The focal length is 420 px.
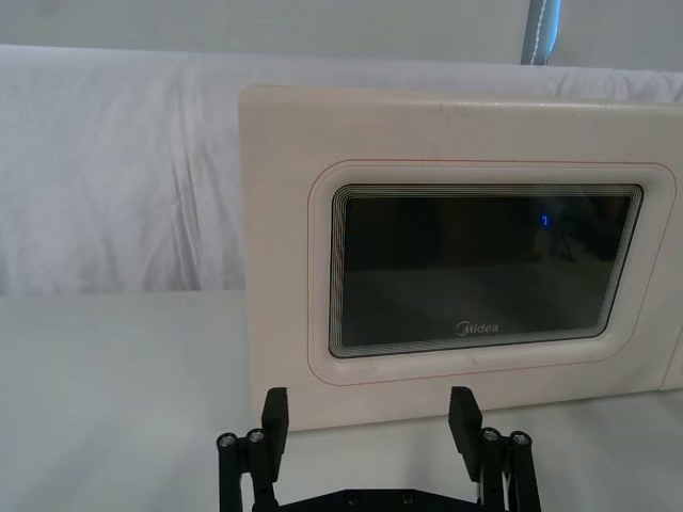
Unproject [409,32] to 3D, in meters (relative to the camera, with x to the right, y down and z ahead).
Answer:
(0.123, -0.426, 0.795)

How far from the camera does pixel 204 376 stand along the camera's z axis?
40.0cm

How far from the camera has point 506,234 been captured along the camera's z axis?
11.43 inches

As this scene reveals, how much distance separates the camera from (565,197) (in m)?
0.287

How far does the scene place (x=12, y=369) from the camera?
40.2 cm

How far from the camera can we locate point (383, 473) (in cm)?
29.8

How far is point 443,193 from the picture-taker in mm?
266

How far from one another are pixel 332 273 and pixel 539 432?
217 mm

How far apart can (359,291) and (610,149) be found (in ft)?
0.622

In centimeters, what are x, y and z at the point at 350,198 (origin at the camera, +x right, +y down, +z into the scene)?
(0.4, -3.5, 25.5)

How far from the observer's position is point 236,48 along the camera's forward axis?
0.758 m

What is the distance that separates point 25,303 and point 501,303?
55.4cm

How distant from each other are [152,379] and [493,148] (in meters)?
0.353

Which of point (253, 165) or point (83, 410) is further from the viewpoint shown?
point (83, 410)

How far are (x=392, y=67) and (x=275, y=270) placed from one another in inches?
16.79

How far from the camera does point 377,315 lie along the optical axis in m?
0.294

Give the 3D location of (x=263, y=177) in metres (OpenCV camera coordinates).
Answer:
(-0.045, -0.044, 0.236)

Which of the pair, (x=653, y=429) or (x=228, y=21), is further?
(x=228, y=21)

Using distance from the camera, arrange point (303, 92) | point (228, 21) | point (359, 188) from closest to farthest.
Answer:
point (303, 92) → point (359, 188) → point (228, 21)

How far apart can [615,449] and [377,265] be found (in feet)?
0.774

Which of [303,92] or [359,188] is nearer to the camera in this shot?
[303,92]

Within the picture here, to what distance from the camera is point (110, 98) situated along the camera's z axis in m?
0.539

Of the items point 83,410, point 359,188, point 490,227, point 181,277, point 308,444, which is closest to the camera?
point 359,188
